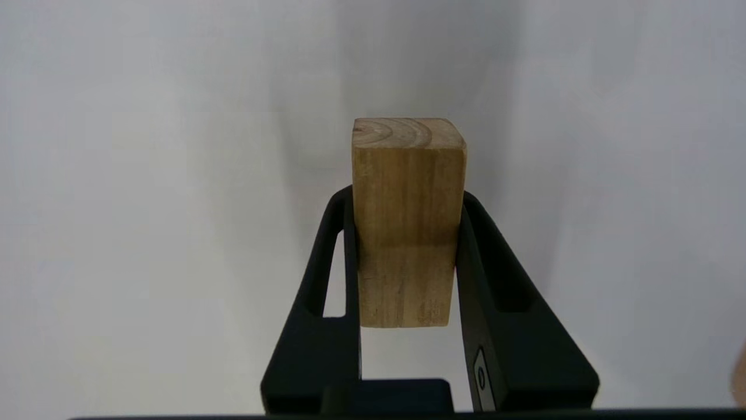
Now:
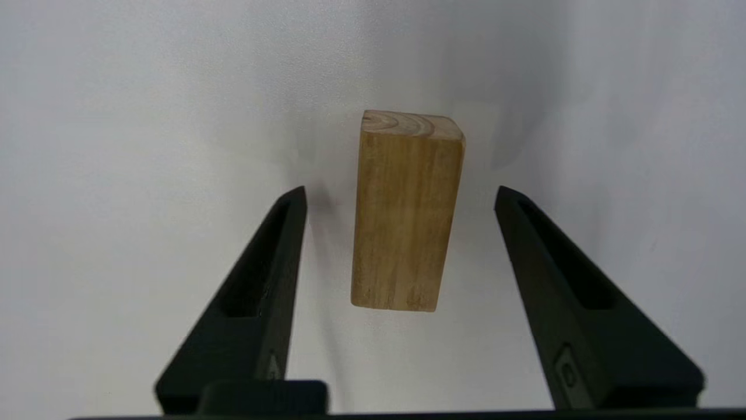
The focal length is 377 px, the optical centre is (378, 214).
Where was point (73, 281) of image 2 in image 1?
[21, 228]
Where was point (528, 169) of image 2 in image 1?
[491, 129]
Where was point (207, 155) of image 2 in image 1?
[178, 96]
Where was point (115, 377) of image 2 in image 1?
[62, 337]
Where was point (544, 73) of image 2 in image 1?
[509, 36]
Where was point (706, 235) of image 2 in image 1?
[643, 201]
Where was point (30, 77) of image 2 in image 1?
out of view
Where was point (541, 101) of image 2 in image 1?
[505, 63]
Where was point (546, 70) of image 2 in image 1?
[511, 34]
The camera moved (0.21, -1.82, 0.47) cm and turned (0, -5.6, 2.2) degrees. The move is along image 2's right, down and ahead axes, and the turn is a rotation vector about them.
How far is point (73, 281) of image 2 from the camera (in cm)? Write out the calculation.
Match in image 1: (21, 228)
Lens distortion: small
With the camera's turn undone = (21, 228) rotated by (0, 5.6, -2.2) degrees = (86, 239)
Shift in y = 239 - 281 = -42 px
Pixels from centre = 239 - 214 = 25 px
Depth = (focal length * move down - pixels from centre * move ahead) / shift = (377 * (-1.82) - 25 * 0.47) / (-42) = (-686.14 - 11.75) / (-42) = -697.89 / (-42) = 16.6 cm
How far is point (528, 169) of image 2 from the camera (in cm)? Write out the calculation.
Match in image 1: (491, 129)
Lens distortion: small
With the camera's turn undone = (491, 129) rotated by (0, 5.6, -2.2) degrees = (529, 121)
Shift in y = 121 - 169 = -48 px
Pixels from centre = 121 - 214 = -93 px
Depth = (focal length * move down - pixels from centre * move ahead) / shift = (377 * (-1.82) - (-93) * 0.47) / (-48) = (-686.14 - (-43.71)) / (-48) = -642.43 / (-48) = 13.4 cm
